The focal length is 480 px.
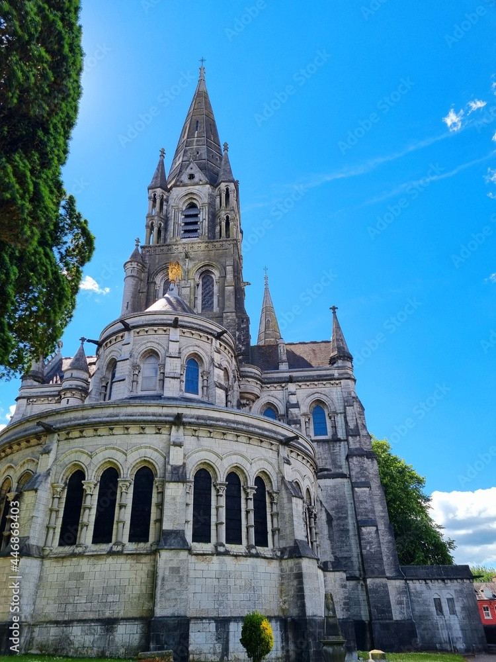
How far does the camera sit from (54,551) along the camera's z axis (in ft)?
50.0

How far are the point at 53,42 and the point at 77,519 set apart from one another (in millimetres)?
14203

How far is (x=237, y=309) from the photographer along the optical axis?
34656 millimetres

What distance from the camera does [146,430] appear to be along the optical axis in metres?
16.7

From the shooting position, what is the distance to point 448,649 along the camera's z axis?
23.8 metres

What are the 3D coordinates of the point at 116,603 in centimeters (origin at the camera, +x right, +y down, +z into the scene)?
(-385, 799, 1423)

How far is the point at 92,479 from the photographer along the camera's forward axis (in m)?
15.9

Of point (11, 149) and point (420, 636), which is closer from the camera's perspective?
point (11, 149)

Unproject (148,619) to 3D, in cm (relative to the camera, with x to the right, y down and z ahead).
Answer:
(-285, 828, 1389)

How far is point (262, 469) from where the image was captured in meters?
17.9

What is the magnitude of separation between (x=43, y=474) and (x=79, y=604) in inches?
165

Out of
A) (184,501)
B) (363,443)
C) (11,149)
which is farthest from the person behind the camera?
(363,443)

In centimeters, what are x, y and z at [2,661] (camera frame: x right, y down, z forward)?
(-619, 833, 1223)

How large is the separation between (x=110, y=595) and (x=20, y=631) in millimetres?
2596

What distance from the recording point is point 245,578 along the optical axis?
619 inches

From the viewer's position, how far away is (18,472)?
58.0 ft

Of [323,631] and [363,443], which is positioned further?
[363,443]

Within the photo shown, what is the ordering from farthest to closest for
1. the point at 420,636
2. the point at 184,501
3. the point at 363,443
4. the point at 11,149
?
1. the point at 363,443
2. the point at 420,636
3. the point at 184,501
4. the point at 11,149

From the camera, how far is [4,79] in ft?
38.5

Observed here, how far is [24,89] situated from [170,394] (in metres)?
14.3

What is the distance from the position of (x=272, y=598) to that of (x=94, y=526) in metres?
6.31

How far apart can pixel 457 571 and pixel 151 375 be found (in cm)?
1929
